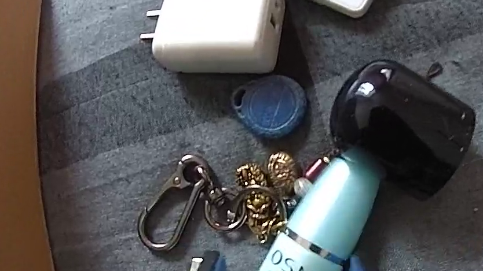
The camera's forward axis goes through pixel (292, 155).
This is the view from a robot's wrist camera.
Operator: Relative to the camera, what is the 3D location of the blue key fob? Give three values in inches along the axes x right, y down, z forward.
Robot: (-0.3, -1.0, 5.6)
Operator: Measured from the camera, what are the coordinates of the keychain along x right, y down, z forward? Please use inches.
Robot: (-1.6, 0.6, 5.7)
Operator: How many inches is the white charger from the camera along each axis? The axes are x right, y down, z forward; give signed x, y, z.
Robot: (-1.1, -2.2, 5.2)
